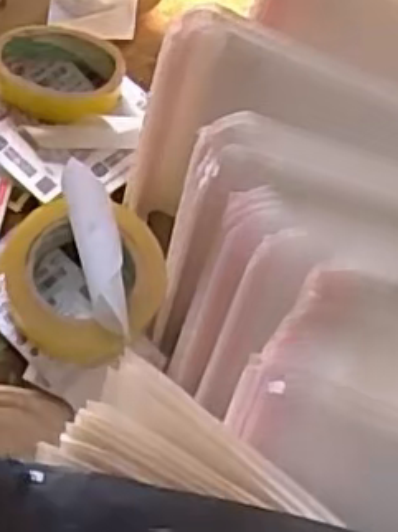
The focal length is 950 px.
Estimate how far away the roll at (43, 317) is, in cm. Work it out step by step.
Edges: (0, 268), (166, 268)
Actual span ≈ 12.4 cm
Span in the image = 166 - 0 = 166 px
Depth = focal length · actual span / span in the image = 950 · 12.4 / 166 = 71.0 cm
